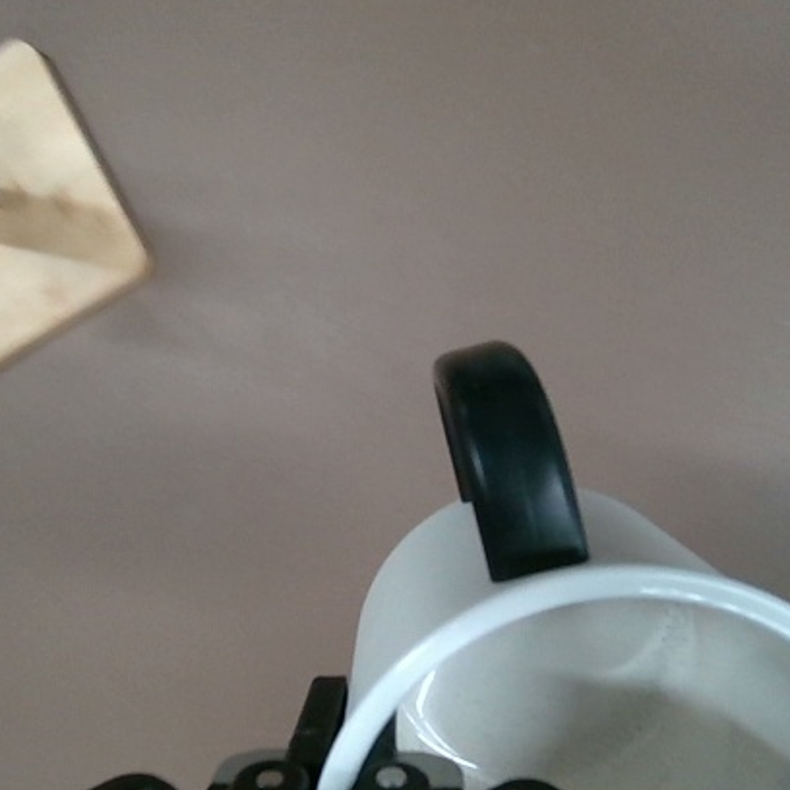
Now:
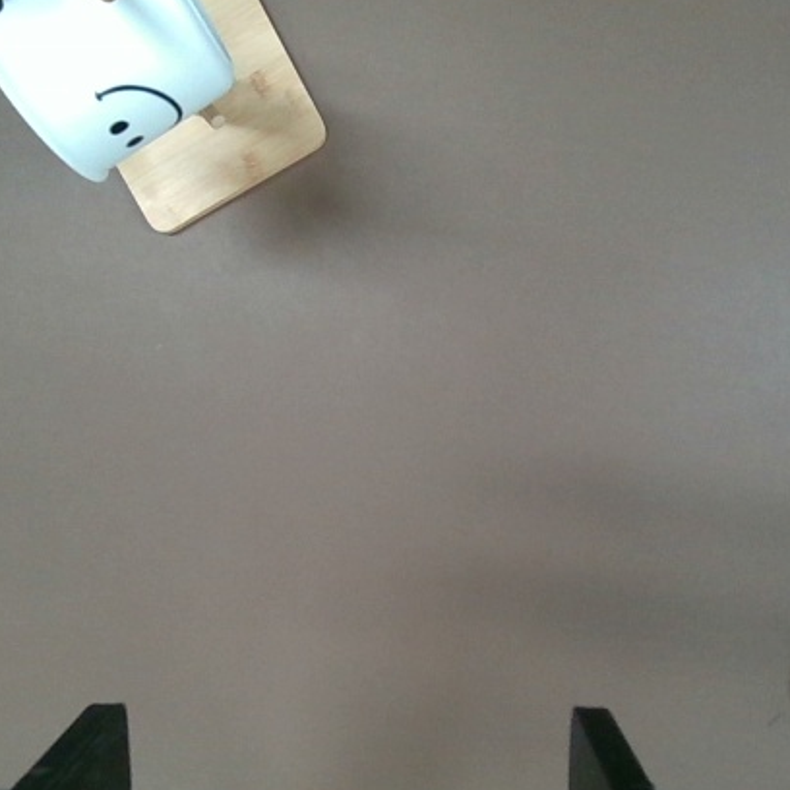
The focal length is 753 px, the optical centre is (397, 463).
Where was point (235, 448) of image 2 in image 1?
[39, 653]
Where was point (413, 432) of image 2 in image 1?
[262, 642]
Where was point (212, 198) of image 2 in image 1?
[7, 341]
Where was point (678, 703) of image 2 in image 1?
out of view
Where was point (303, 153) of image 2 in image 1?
[120, 284]
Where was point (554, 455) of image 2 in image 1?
hidden
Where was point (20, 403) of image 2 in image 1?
out of view
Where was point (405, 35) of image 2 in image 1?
[246, 134]
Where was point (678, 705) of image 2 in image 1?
out of view
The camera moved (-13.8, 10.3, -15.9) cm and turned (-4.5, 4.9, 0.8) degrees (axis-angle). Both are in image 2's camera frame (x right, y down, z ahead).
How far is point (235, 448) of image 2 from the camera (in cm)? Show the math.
In image 1: (39, 653)
Lens distortion: small
Without the rotation = (39, 653) rotated by (4.5, -4.9, -0.8) degrees = (-34, 604)
Disparity in x = -34 - 235 = -269 px
Pixels from centre = -34 - 397 = -431 px
Depth = (focal length × move right - pixels from centre × move ahead) / disparity = (753 × (-13.8) - (-431) × (-15.9)) / (-269) = (-10391.4 - 6852.9) / (-269) = -17244.3 / (-269) = 64.1 cm
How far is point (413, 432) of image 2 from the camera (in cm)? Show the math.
In image 1: (262, 642)
Lens distortion: small
Without the rotation = (262, 642) rotated by (4.5, -4.9, -0.8) degrees = (199, 586)
Disparity in x = 199 - 413 = -214 px
Pixels from centre = 199 - 397 = -198 px
Depth = (focal length × move right - pixels from centre × move ahead) / disparity = (753 × (-13.8) - (-198) × (-15.9)) / (-214) = (-10391.4 - 3148.2) / (-214) = -13539.6 / (-214) = 63.3 cm
